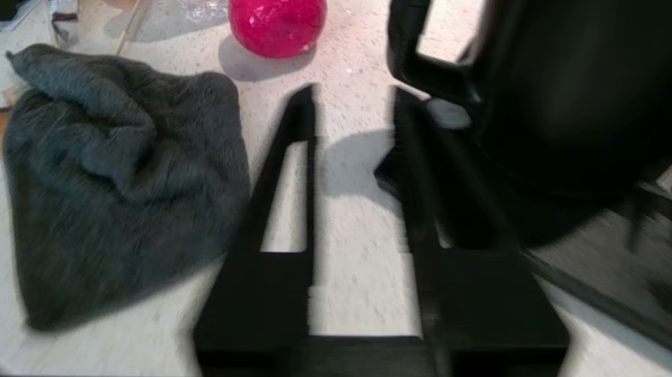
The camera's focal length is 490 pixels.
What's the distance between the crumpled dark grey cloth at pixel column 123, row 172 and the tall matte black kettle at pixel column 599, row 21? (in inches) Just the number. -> 11.4
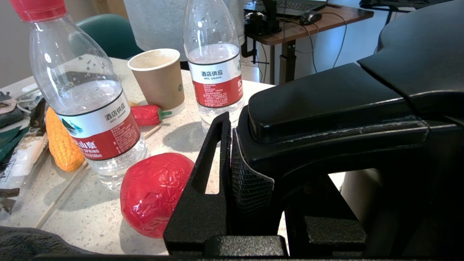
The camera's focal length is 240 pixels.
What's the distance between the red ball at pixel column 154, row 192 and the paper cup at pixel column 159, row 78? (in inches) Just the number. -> 8.0
